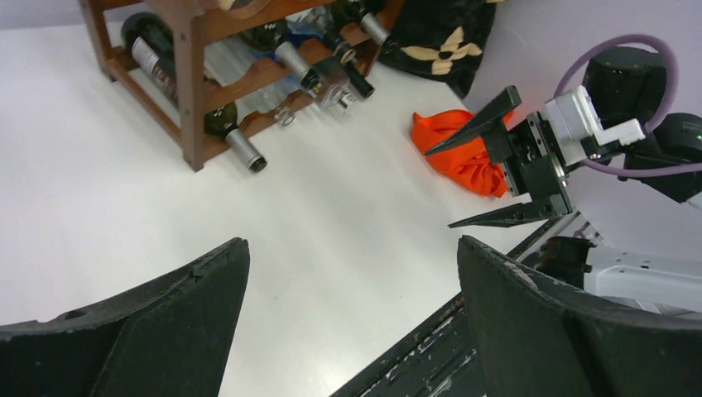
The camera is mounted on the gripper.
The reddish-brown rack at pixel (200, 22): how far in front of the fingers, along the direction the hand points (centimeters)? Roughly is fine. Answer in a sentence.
The reddish-brown rack is 27 cm ahead.

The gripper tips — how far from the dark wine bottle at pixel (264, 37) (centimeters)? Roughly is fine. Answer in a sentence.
I estimate 45 cm.

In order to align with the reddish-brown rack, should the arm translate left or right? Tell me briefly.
Left, that's it.

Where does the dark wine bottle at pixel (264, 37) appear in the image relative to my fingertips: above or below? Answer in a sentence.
The dark wine bottle at pixel (264, 37) appears above the fingertips in the image.

